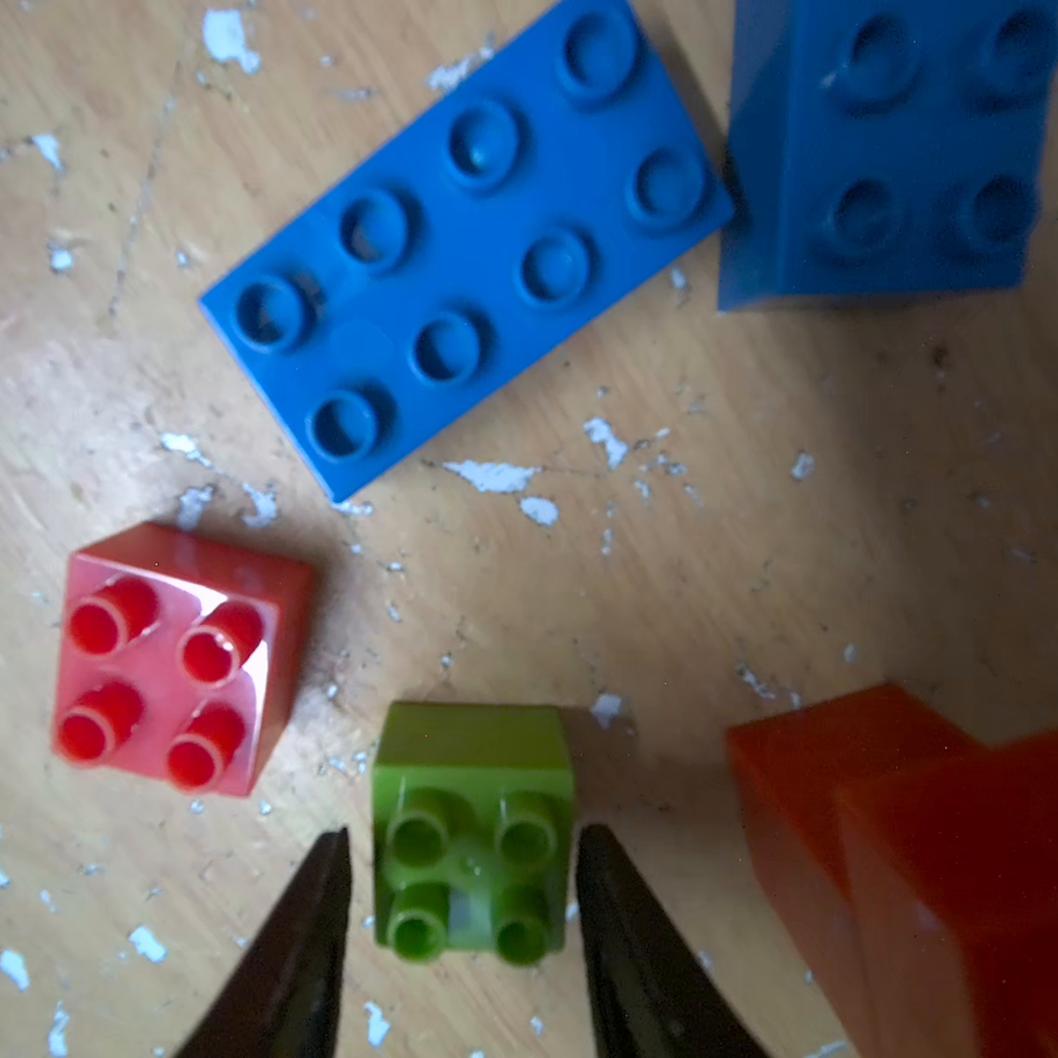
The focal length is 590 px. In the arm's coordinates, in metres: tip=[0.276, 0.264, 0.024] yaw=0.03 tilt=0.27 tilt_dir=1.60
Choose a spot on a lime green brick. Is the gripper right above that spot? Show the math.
Lime green brick: at (472, 872)
Going straight down, the gripper lands at: (450, 863)
Error right in the picture ≈ 0.003 m
Error up in the picture ≈ 0.002 m
Picture right, in the arm's axes = (cos(yaw), sin(yaw)) = (cos(0.03), sin(0.03)) = (1.000, 0.030)
Picture up, in the arm's axes = (-sin(yaw), cos(yaw)) = (-0.030, 1.000)
Move = error right · picture right + error up · picture up = 0.003 · (1.000, 0.030) + 0.002 · (-0.030, 1.000) = (0.003, 0.002) m
Goal = tip + move = (0.276, 0.264) + (0.003, 0.002) = (0.279, 0.266) m
Length of the move = √(0.003² + 0.002²) = 0.004 m
Lined up (within 0.02 m)? 0.004 < 0.02, so yes
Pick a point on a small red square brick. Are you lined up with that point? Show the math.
Small red square brick: at (178, 660)
Going straight down, the gripper lands at: (450, 863)
Error right in the picture ≈ -0.039 m
Error up in the picture ≈ 0.034 m
Picture right, in the arm's axes = (cos(yaw), sin(yaw)) = (cos(0.03), sin(0.03)) = (1.000, 0.030)
Picture up, in the arm's axes = (-sin(yaw), cos(yaw)) = (-0.030, 1.000)
Move = error right · picture right + error up · picture up = -0.039 · (1.000, 0.030) + 0.034 · (-0.030, 1.000) = (-0.040, 0.033) m
Goal = tip + move = (0.276, 0.264) + (-0.040, 0.033) = (0.236, 0.297) m
Length of the move = √((-0.040)² + 0.033²) = 0.052 m
Lined up (within 0.02 m)? 0.052 ≥ 0.02, so no
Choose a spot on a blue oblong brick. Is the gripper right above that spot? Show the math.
Blue oblong brick: at (463, 246)
Going straight down, the gripper lands at: (450, 863)
Error right in the picture ≈ 0.001 m
Error up in the picture ≈ 0.086 m
Picture right, in the arm's axes = (cos(yaw), sin(yaw)) = (cos(0.03), sin(0.03)) = (1.000, 0.030)
Picture up, in the arm's axes = (-sin(yaw), cos(yaw)) = (-0.030, 1.000)
Move = error right · picture right + error up · picture up = 0.001 · (1.000, 0.030) + 0.086 · (-0.030, 1.000) = (-0.002, 0.086) m
Goal = tip + move = (0.276, 0.264) + (-0.002, 0.086) = (0.274, 0.350) m
Length of the move = √((-0.002)² + 0.086²) = 0.086 m
Lined up (within 0.02 m)? 0.086 ≥ 0.02, so no
